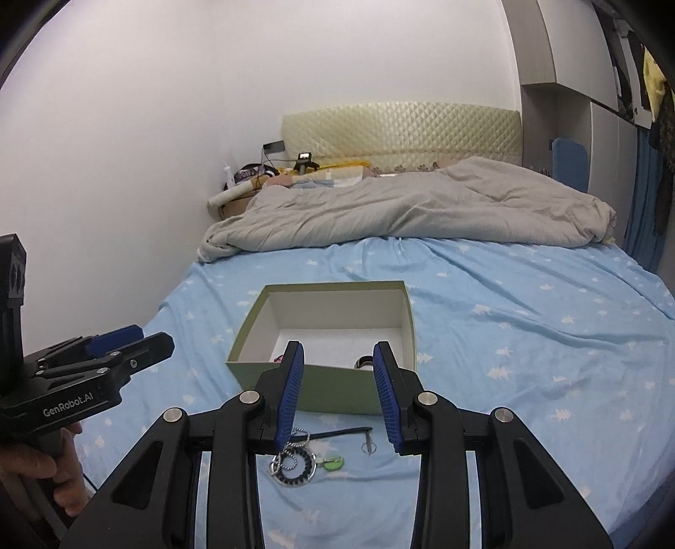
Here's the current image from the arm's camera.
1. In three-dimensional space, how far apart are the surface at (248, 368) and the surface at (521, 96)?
221.2 centimeters
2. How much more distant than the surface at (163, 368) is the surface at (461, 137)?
96.9 centimeters
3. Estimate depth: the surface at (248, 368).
30.3 centimeters
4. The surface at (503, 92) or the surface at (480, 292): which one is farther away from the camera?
The surface at (503, 92)
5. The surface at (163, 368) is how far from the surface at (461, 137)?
192.7 centimeters
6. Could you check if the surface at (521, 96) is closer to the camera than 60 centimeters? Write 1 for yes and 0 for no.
0
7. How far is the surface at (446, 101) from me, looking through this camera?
134.7 centimeters
